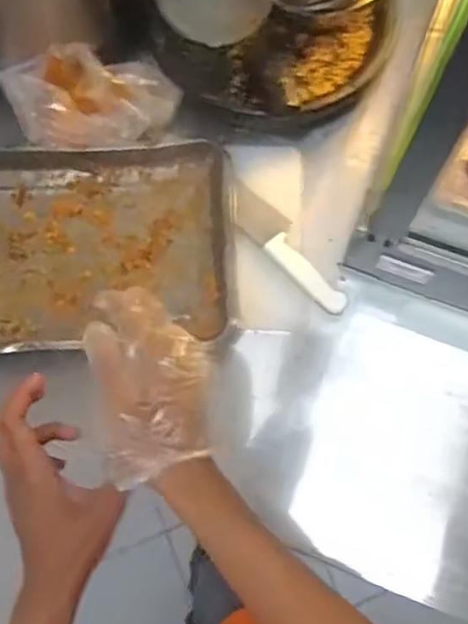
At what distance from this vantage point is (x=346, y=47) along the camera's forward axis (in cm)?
87.1

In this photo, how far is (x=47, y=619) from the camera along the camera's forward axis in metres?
0.45

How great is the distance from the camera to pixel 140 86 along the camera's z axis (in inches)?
30.96

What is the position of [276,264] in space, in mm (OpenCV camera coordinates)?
(51, -59, 785)

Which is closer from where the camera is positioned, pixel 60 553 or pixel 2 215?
pixel 60 553

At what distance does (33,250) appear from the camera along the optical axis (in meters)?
0.80

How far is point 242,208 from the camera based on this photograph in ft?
2.62

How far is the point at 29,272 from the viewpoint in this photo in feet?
2.61

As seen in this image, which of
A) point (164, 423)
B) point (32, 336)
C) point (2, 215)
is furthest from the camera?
point (2, 215)

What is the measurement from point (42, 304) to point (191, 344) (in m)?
0.36

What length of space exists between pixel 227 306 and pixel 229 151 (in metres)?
0.23

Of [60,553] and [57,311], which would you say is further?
[57,311]

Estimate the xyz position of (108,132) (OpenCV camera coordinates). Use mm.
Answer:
(-157, -225, 789)

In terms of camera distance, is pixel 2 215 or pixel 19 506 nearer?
pixel 19 506

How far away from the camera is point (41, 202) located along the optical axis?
2.731ft

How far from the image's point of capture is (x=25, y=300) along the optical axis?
784 mm

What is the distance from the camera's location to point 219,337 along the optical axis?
2.386ft

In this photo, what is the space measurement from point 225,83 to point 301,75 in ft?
0.39

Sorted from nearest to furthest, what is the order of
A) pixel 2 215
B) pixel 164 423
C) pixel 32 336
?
pixel 164 423
pixel 32 336
pixel 2 215

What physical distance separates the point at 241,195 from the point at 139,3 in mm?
388

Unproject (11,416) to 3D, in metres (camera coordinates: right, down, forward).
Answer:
(-0.170, 0.079, 0.489)

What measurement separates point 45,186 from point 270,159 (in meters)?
0.30

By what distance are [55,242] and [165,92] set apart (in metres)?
0.24
